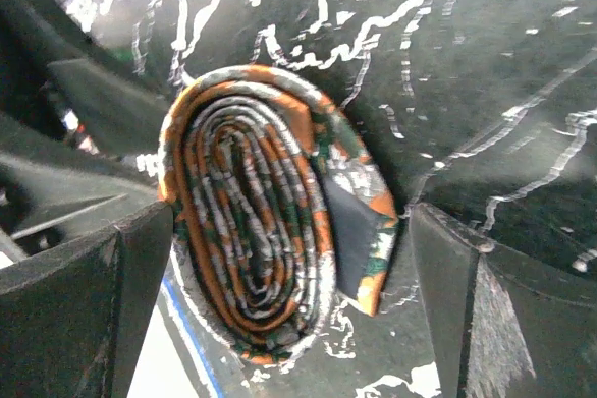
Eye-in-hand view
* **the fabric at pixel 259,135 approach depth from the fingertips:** 35 millimeters
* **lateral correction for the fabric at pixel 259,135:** left
